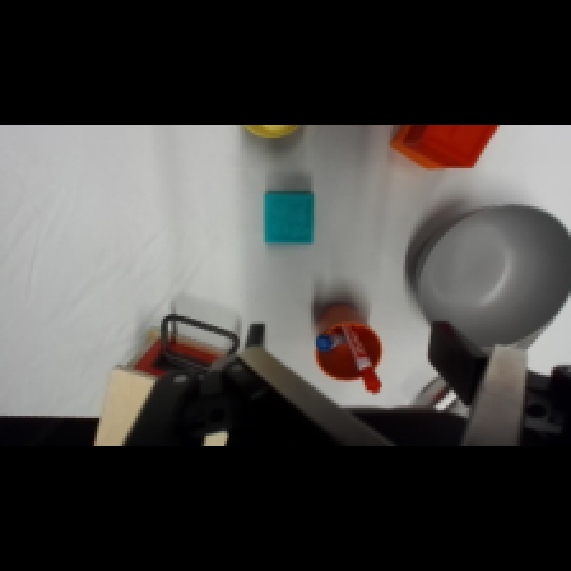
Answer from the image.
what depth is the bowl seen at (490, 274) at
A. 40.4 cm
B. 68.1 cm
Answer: A.
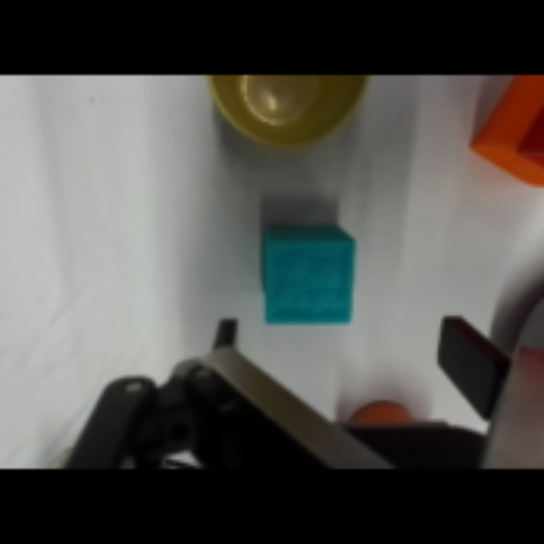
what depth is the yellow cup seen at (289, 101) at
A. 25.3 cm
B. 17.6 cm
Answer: A.
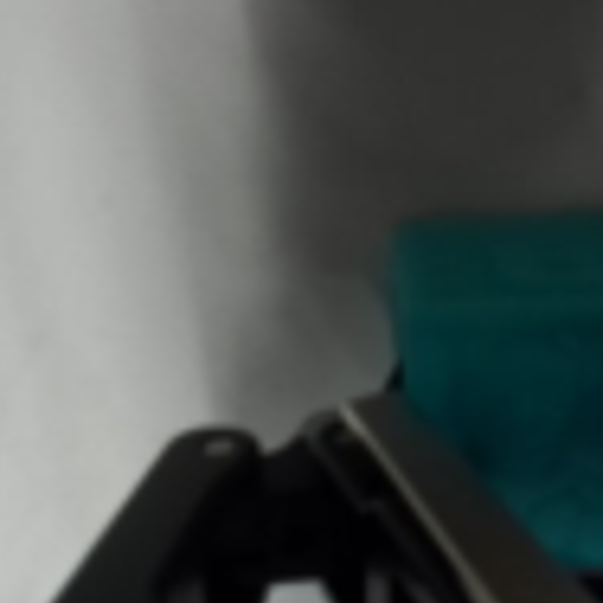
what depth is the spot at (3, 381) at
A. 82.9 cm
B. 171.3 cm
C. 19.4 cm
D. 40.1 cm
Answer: C.
